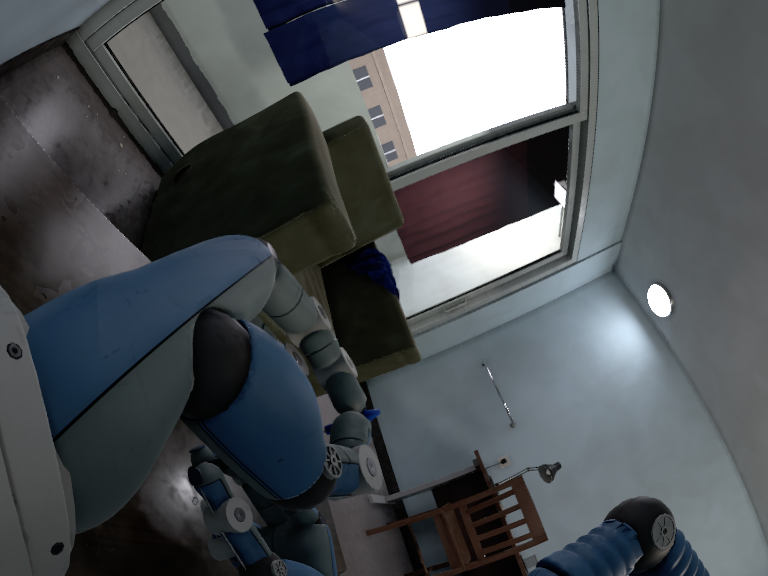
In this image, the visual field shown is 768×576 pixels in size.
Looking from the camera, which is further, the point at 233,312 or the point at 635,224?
the point at 635,224

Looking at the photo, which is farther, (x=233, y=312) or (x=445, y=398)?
(x=445, y=398)

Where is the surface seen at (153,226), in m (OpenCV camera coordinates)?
(-0.720, -0.192, 0.973)

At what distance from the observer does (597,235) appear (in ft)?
8.172

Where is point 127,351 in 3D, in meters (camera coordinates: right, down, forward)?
(-0.061, 0.015, 0.071)

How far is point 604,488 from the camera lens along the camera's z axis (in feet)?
6.620

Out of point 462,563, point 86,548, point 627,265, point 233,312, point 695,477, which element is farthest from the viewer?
point 627,265

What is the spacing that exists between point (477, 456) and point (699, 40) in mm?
2610

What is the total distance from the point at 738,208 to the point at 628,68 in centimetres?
97.7

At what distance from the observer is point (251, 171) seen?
34.20 inches

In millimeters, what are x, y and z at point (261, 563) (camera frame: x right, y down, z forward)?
(-94, 212, 214)

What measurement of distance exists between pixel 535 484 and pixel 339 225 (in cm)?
245.3

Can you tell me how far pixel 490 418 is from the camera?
2.610m

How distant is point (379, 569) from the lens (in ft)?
5.282

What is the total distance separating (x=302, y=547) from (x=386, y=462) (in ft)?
8.554

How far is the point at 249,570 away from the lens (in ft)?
0.683

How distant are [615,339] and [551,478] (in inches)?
53.83

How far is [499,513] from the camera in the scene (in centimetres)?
160.9

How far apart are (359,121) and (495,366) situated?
225.2 centimetres

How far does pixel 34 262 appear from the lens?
0.239 m

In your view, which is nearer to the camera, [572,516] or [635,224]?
[572,516]

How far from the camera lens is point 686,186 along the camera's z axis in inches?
64.91

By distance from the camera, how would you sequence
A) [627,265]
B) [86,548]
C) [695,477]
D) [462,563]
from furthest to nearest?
[627,265], [695,477], [462,563], [86,548]
